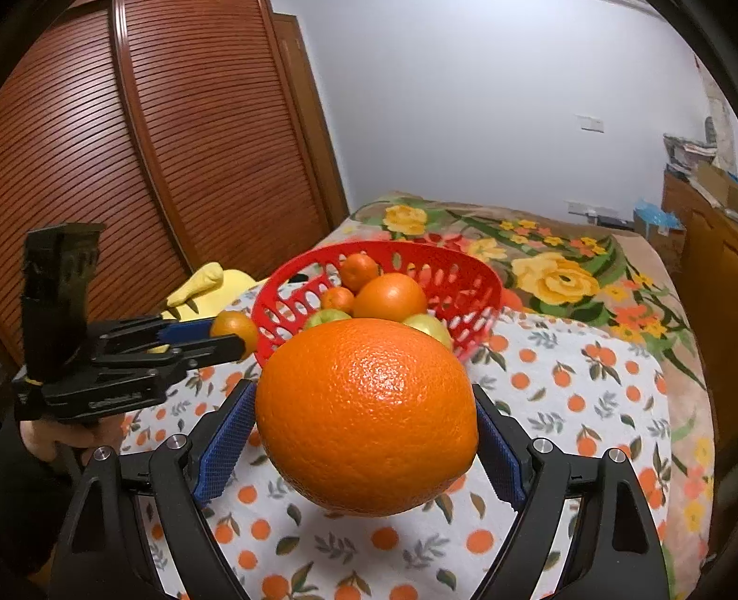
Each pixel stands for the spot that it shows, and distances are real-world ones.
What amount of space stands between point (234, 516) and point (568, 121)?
2.178 metres

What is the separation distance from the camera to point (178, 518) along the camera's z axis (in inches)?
1.55

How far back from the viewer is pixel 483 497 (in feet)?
0.575

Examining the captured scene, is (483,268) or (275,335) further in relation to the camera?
(275,335)

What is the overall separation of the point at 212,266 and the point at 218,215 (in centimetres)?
24.3

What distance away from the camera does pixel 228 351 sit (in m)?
0.172

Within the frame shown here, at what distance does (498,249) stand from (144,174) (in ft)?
4.055

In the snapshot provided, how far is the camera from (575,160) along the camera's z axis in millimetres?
1367

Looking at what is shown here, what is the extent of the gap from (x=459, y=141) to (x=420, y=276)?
5.926 feet

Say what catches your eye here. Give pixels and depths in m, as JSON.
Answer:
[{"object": "cloth", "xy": [579, 392], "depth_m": 0.221}, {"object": "big orange", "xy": [367, 418], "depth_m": 0.074}]

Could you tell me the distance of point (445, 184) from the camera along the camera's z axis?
1.966 meters

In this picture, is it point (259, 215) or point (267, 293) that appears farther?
point (259, 215)

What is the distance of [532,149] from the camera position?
1490 millimetres

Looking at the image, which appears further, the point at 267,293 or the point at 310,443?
the point at 267,293

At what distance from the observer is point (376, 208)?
1.316 metres

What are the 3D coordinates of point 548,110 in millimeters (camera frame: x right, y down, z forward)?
(1132, -1182, 1261)

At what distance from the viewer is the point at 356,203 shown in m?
2.418

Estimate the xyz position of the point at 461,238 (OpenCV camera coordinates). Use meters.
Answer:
(0.364, -0.241, 1.086)
